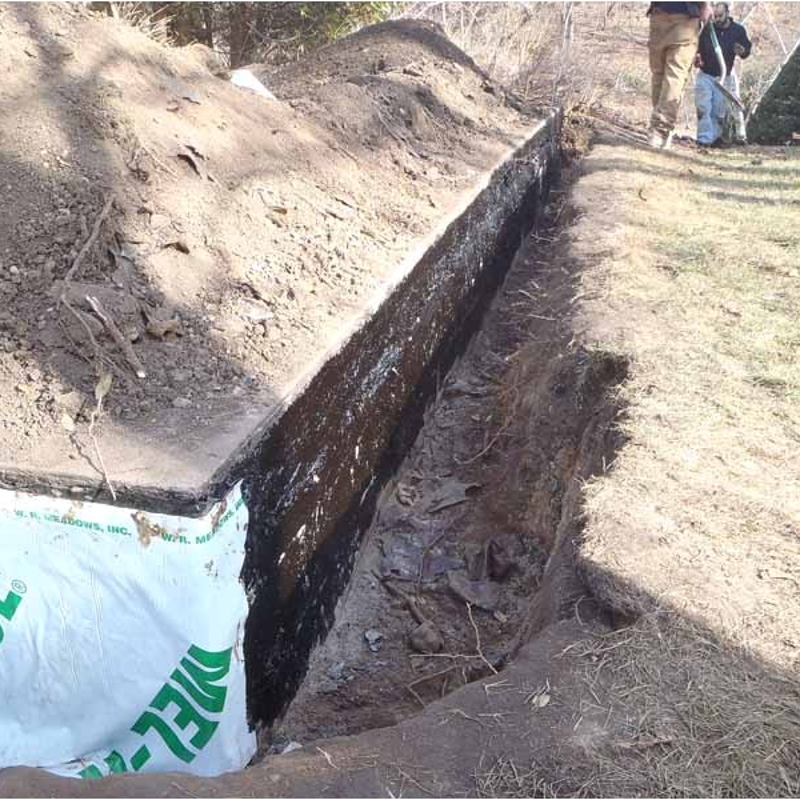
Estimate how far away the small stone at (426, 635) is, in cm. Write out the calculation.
Endpoints: (408, 639), (443, 639)
Physical span ~ 14.4 cm
Apparent span = 443 - 408 = 35 px
Focal length ~ 890 px
Depth = focal length * physical span / apparent span = 890 * 14.4 / 35 = 366.2 cm
